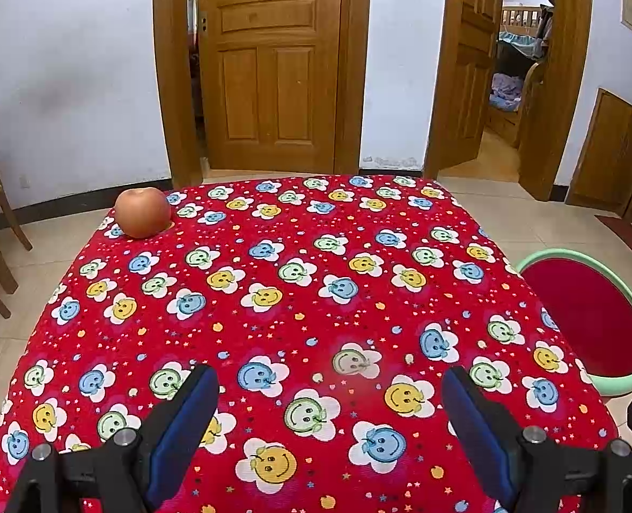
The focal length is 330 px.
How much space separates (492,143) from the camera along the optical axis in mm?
2724

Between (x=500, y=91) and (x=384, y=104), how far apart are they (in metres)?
2.91

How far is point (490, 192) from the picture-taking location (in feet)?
5.97

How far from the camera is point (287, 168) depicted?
188.2 centimetres

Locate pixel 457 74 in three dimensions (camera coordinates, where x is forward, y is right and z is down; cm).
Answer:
(165.5, 83.9, -112.6)

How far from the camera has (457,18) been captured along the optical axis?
1.16 metres

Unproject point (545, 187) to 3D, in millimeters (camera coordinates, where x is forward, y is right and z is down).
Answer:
(1764, 1500, -485)

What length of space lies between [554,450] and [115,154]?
6.273ft

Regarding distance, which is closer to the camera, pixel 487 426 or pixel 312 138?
pixel 487 426

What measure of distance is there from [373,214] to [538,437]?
0.38 m

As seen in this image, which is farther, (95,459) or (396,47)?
(396,47)

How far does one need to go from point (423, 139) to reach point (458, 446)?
5.365 feet

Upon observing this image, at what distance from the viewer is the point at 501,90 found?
320.9cm

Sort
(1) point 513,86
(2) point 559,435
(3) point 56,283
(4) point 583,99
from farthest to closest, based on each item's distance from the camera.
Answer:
1. (1) point 513,86
2. (4) point 583,99
3. (3) point 56,283
4. (2) point 559,435

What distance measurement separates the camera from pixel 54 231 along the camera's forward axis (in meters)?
1.51

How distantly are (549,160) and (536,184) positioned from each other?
0.21 meters

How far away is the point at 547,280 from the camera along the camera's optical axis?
0.41 meters

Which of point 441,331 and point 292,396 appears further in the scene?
point 441,331

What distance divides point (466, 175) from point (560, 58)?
1.07 m

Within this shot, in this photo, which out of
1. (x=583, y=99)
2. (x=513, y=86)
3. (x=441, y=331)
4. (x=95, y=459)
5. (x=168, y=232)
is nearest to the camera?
(x=95, y=459)

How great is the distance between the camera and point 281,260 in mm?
348

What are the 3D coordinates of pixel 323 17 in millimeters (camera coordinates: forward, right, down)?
(1342, 21, -1205)

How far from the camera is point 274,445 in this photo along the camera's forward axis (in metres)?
0.19
